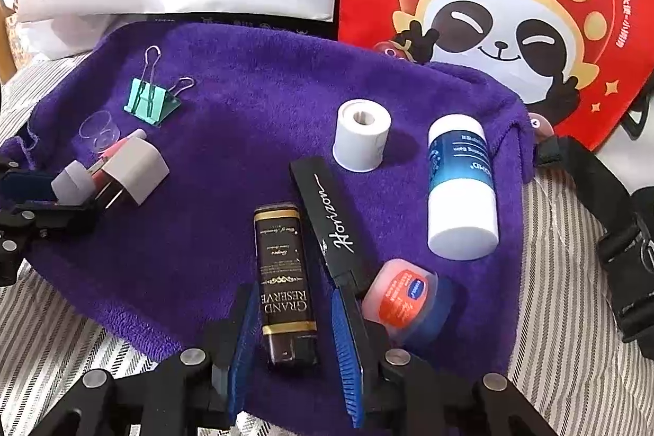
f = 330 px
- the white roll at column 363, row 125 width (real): 2.7 cm.
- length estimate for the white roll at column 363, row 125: 4.1 cm.
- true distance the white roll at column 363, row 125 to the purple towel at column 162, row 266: 13.2 cm.
